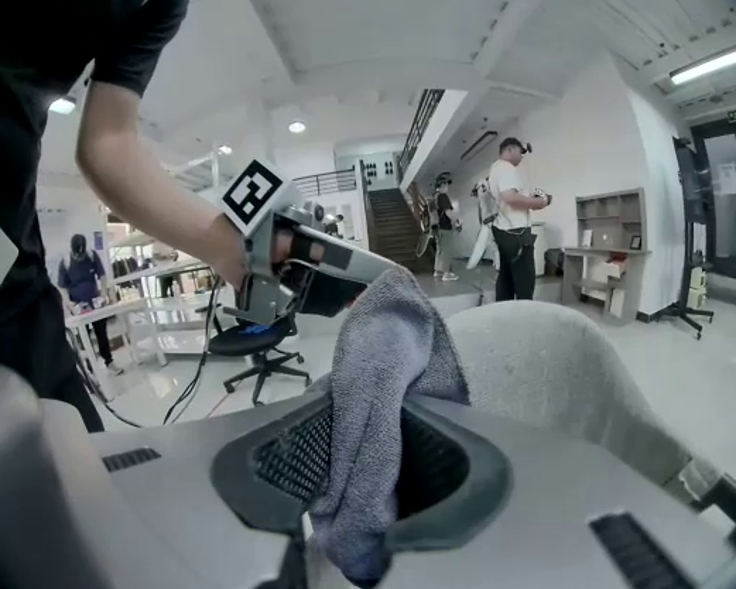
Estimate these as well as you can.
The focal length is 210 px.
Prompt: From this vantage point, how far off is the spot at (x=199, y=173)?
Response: The distance between the lens and the spot at (x=199, y=173) is 5.2 feet.

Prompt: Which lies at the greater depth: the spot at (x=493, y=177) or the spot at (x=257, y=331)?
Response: From the camera's viewpoint, the farther of the spot at (x=493, y=177) and the spot at (x=257, y=331) is the spot at (x=493, y=177).

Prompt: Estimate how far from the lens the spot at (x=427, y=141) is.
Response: The z-distance from the camera to the spot at (x=427, y=141) is 11.9 feet.

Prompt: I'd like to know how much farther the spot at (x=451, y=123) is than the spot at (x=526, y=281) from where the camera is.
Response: The depth of the spot at (x=451, y=123) exceeds that of the spot at (x=526, y=281) by 3.0 feet.

